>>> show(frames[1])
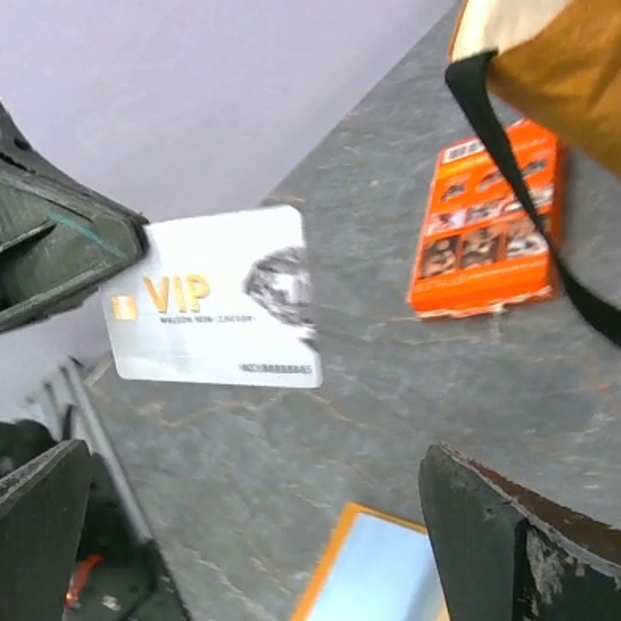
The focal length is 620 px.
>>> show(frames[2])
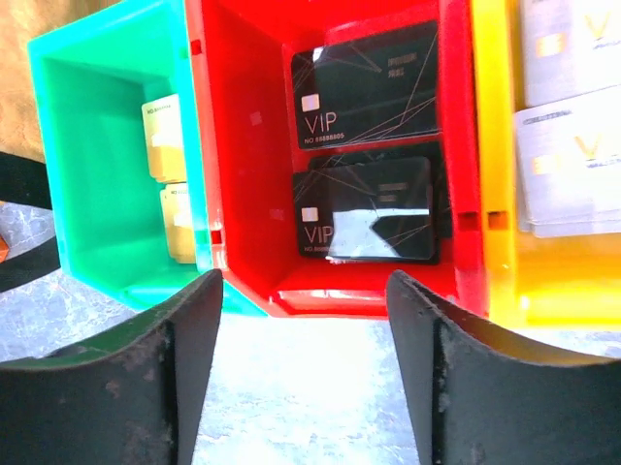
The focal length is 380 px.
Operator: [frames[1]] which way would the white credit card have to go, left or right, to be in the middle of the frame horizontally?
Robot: Right
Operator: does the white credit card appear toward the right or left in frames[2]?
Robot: Right
